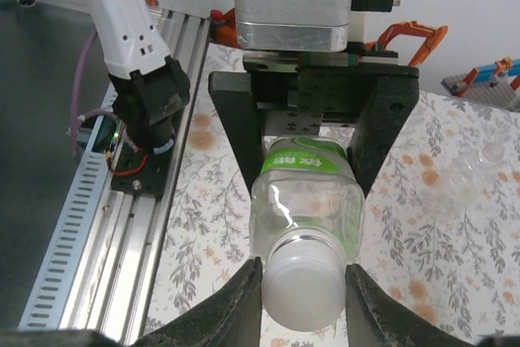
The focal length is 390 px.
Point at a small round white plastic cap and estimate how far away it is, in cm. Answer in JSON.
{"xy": [304, 273], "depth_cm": 14.1}
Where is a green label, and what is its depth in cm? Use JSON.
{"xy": [282, 159], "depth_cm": 20.1}
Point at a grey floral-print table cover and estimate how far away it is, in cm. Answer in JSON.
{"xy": [496, 270], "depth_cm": 64.6}
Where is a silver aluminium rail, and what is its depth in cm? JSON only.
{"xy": [100, 265], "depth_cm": 49.2}
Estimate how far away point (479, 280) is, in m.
0.627
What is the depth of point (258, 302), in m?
0.125
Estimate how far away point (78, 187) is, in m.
0.533
